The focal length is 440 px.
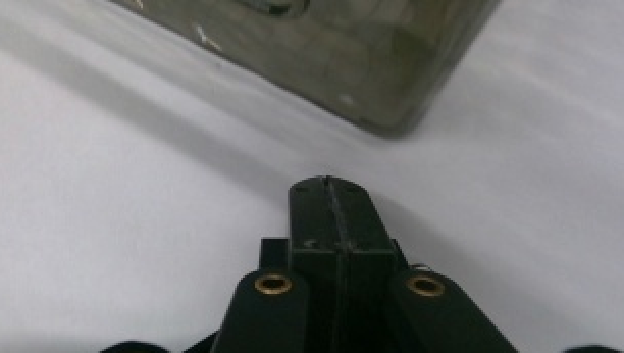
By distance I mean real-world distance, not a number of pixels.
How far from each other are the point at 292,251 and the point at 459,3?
0.05 meters

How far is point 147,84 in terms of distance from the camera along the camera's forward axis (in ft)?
0.41

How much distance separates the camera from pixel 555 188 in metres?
0.12

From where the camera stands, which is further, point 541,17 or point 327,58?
point 541,17

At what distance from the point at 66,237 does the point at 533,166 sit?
125 mm

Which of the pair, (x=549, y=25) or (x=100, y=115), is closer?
(x=100, y=115)

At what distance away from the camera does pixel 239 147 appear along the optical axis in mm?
121

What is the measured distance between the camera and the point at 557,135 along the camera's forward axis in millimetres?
129

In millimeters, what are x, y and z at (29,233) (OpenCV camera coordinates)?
(-73, 15, 109)

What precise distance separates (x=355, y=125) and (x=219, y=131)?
0.126 feet

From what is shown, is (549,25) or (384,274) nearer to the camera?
(384,274)

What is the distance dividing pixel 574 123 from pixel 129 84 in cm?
12.7

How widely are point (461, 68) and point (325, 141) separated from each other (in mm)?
48

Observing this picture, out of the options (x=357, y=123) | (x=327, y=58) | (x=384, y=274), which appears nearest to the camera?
(x=384, y=274)

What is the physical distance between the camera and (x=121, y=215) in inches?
4.41

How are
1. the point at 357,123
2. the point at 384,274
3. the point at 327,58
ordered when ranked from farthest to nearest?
the point at 357,123 > the point at 327,58 > the point at 384,274

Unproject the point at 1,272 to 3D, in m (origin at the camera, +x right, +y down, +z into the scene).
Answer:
(-0.079, 0.024, 0.106)

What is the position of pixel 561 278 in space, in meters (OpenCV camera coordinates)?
(0.061, 0.025, 0.113)

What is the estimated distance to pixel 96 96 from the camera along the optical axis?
12.4 cm

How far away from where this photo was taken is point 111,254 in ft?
0.36

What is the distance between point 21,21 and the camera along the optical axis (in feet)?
0.43

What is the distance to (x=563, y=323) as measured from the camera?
10.9cm

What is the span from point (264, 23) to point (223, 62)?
0.096ft
